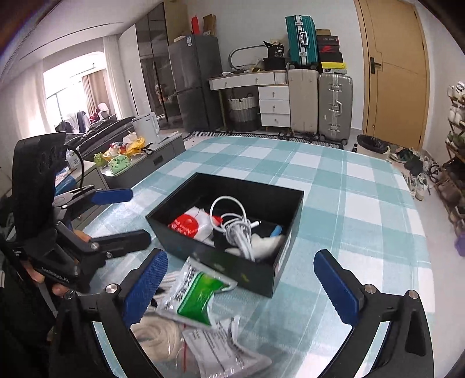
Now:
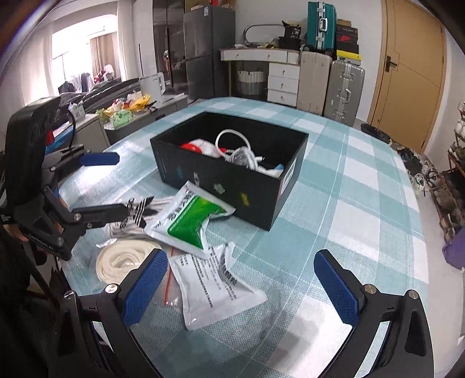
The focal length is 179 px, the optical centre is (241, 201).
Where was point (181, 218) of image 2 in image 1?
[188, 299]
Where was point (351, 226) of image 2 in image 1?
hidden
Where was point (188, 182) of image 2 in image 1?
[189, 258]
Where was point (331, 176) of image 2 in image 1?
[332, 222]
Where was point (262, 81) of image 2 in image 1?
[254, 106]
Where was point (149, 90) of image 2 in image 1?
[143, 132]
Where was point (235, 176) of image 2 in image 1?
[232, 262]
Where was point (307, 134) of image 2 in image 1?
[302, 192]
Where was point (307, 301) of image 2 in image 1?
[309, 358]
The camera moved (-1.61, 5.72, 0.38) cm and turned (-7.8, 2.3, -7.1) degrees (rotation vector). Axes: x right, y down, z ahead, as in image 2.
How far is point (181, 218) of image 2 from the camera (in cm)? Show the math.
Same point in image 1: (188, 299)
Lens distortion: too large to triangulate
Estimated depth ≈ 17.1 cm
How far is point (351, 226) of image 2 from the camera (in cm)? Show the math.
Same point in image 1: hidden, so can't triangulate
Estimated depth ≈ 20.0 cm
